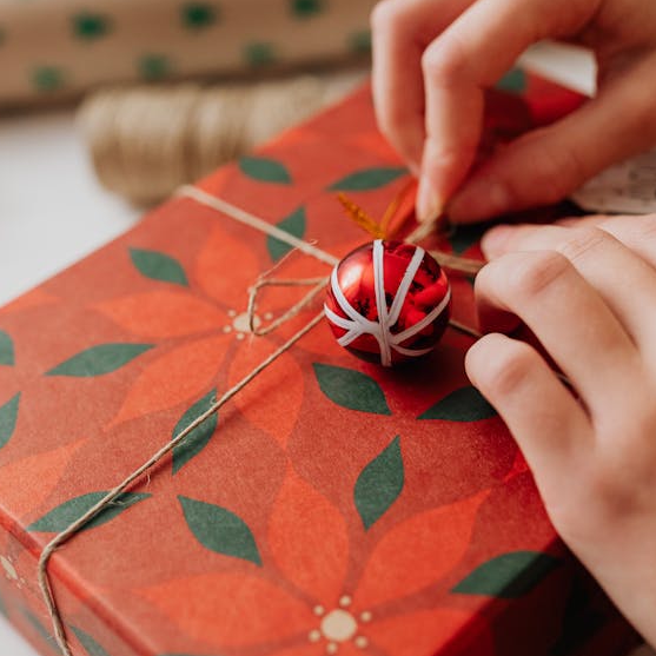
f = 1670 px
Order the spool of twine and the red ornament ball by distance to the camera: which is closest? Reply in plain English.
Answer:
The red ornament ball is closer.
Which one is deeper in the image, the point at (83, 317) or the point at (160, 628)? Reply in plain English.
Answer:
The point at (83, 317), I'd say.
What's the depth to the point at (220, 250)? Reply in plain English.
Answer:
47.9 centimeters, roughly.
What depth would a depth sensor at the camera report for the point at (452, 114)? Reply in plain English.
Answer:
Estimated at 46.2 centimeters.
